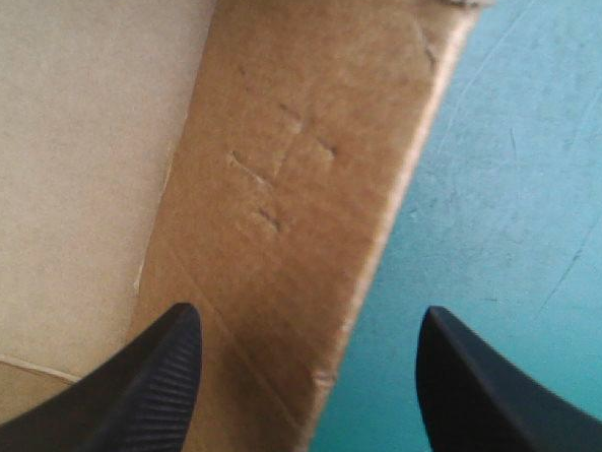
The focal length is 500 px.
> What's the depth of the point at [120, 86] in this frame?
18.2 cm
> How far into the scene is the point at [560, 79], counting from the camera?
18.6 cm
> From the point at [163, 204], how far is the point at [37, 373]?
9.0 cm
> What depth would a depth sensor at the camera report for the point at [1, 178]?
18.8 cm
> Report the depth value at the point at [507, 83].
18.7 cm
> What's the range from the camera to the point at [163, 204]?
18.9 cm
